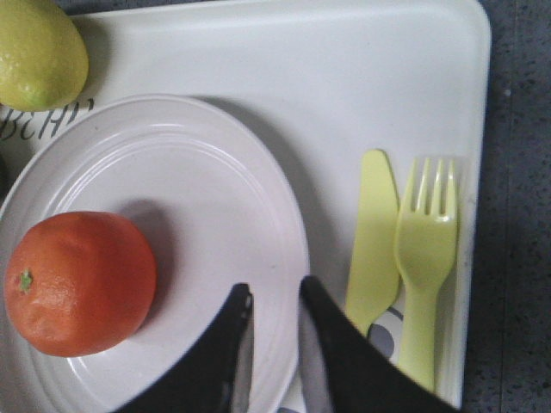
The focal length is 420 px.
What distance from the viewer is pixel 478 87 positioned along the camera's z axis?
0.634 feet

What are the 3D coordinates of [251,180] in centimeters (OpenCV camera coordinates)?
(-1.1, -0.9, 23.0)

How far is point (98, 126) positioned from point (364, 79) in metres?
0.163

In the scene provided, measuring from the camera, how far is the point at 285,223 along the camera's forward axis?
218 millimetres

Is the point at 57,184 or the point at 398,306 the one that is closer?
the point at 398,306

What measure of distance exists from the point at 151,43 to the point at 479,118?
20.1 cm

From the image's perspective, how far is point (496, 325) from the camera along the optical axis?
0.180m

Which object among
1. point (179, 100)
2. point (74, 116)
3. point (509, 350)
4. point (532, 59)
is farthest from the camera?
point (74, 116)

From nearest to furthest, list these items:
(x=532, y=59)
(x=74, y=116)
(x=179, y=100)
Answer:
(x=532, y=59), (x=179, y=100), (x=74, y=116)

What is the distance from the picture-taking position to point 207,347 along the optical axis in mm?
81

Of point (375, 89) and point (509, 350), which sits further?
point (375, 89)

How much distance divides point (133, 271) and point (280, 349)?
0.258 feet

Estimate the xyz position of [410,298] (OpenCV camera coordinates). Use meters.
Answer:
(0.059, 0.044, 0.184)

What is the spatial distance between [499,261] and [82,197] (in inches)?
9.25

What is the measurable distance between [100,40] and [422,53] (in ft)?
0.683

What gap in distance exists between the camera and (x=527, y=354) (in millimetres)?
174

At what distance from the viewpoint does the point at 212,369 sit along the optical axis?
73 mm

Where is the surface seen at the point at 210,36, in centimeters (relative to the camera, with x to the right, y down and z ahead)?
(-3.8, -9.7, 26.0)

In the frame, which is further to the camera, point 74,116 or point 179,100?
point 74,116

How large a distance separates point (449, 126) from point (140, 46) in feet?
0.645

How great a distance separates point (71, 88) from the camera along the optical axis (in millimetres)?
261

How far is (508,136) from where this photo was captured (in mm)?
194

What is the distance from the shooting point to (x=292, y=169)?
0.223m
